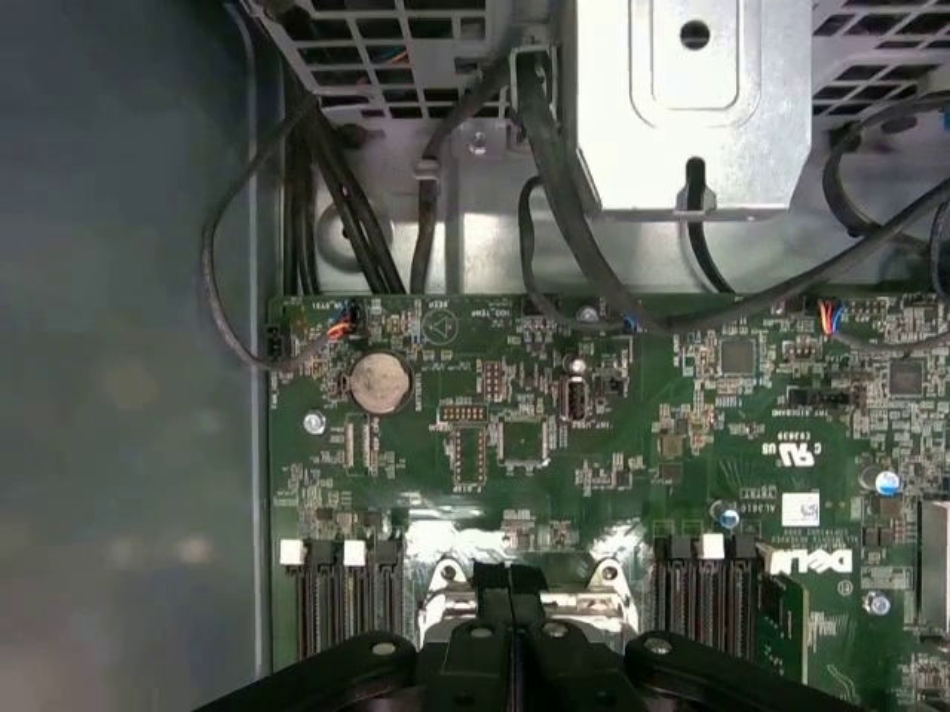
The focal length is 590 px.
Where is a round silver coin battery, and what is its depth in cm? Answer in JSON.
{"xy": [377, 384], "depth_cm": 20.0}
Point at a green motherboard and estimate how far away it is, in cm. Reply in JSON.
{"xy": [595, 429], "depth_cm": 20.5}
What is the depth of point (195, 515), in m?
0.16
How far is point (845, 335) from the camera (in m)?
0.20
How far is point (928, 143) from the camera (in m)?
0.21
